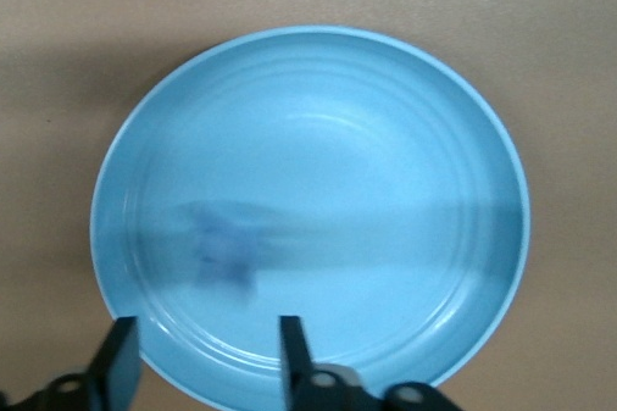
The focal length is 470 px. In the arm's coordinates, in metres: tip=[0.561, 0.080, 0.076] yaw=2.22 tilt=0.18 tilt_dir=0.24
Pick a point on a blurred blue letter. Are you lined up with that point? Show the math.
Blurred blue letter: at (226, 250)
Spot straight below the gripper: (226, 244)
Offset right in the image ≈ 0.000 m
Offset up in the image ≈ -0.004 m
Image right, in the arm's axes = (cos(yaw), sin(yaw)) = (cos(2.22), sin(2.22)) = (-0.605, 0.797)
Image up, in the arm's axes = (-sin(yaw), cos(yaw)) = (-0.797, -0.605)
Move = offset right · image right + offset up · image up = 0.000 · (-0.605, 0.797) + (-0.004) · (-0.797, -0.605) = (0.003, 0.002) m
New position = tip + move = (0.561, 0.080) + (0.003, 0.002) = (0.564, 0.082) m
Length of the move = √(0.003² + 0.002²) = 0.004 m
Lined up (within 0.02 m)? 0.004 < 0.02, so yes
